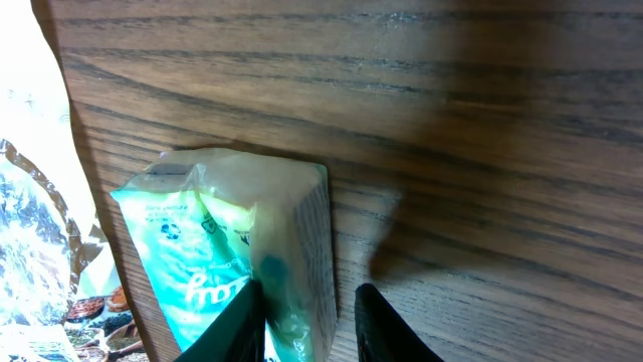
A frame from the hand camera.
> What distance is there between the surface at (277, 277) and the surface at (492, 240)?
0.05 m.
> Which one is closer to the lens, the surface at (615, 222) or the surface at (188, 160), in this image?
The surface at (615, 222).
> Is the surface at (277, 277) in excess of 0.04 m from the lens? Write 1 for yes and 0 for no.
1
> How far back from the lens is the surface at (549, 144)?
0.07 m.
